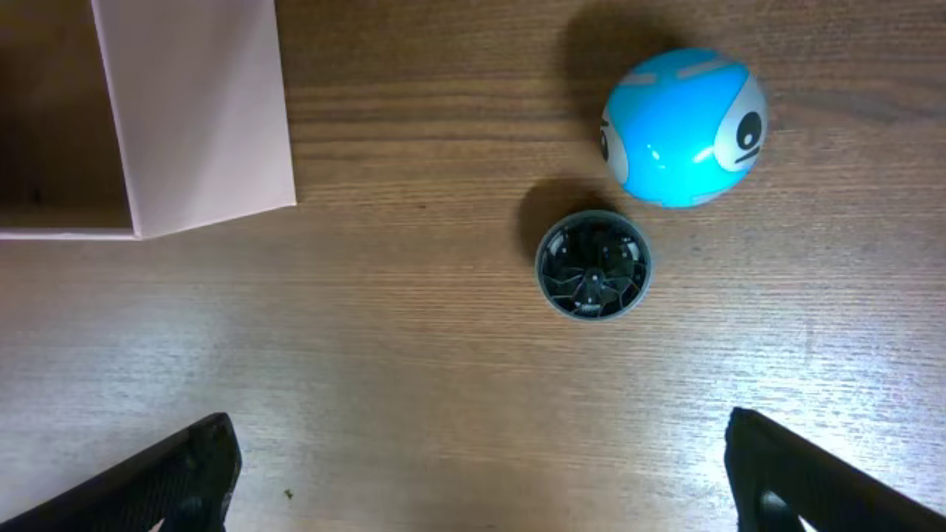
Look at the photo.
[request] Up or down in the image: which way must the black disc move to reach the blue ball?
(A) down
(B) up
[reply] B
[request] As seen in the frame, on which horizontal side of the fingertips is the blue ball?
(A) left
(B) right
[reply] B
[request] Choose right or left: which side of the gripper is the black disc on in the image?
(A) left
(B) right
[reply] B
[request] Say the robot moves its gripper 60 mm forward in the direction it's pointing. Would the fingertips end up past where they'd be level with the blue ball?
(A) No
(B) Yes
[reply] A
